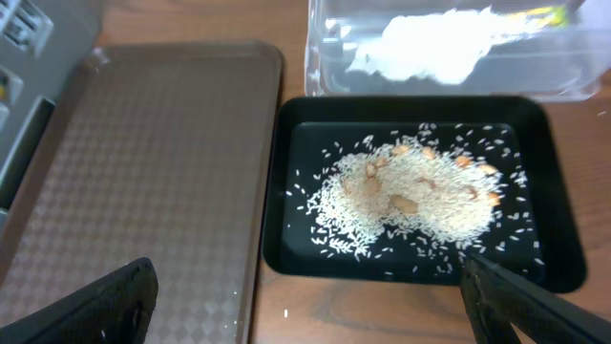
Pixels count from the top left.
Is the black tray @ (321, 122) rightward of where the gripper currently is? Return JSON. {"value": true}
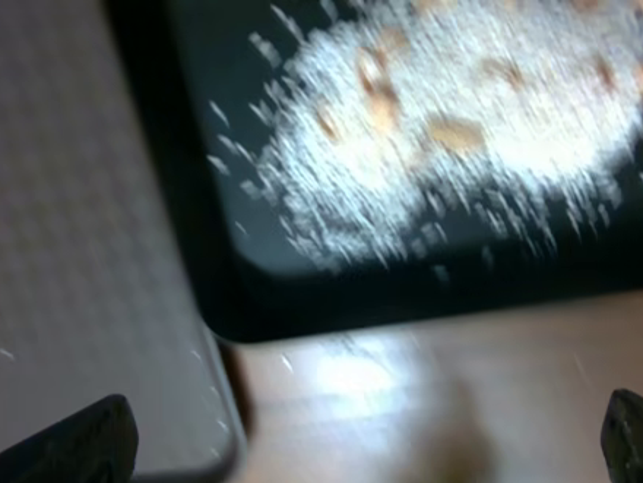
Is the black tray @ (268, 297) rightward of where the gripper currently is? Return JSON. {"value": false}
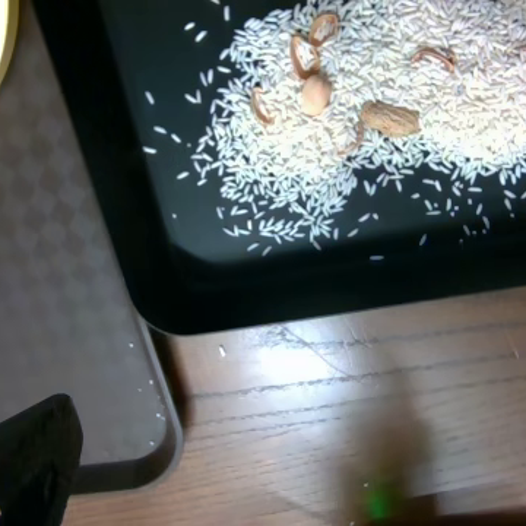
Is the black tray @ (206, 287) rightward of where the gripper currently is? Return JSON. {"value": false}
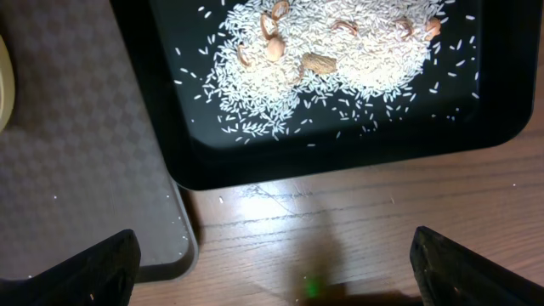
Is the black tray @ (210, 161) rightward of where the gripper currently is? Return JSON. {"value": false}
